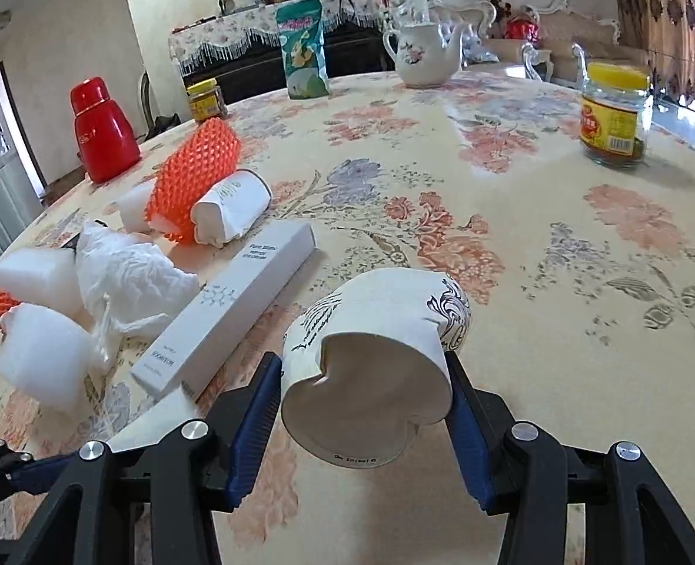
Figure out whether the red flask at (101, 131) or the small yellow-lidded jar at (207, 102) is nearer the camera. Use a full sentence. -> Out of the small yellow-lidded jar at (207, 102) and the red flask at (101, 131), closest to the camera is the red flask.
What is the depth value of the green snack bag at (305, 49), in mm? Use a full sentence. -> The green snack bag at (305, 49) is at a depth of 692 mm.
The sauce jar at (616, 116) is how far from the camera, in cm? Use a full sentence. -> The z-distance from the camera to the sauce jar at (616, 116) is 27.1 cm.
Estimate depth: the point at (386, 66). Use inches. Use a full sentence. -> The distance between the lens and the point at (386, 66) is 94.9 in.
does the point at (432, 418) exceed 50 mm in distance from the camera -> Yes.
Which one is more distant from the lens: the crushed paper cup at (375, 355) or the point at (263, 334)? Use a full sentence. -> Measured from the camera, the farther of the crushed paper cup at (375, 355) and the point at (263, 334) is the point at (263, 334).
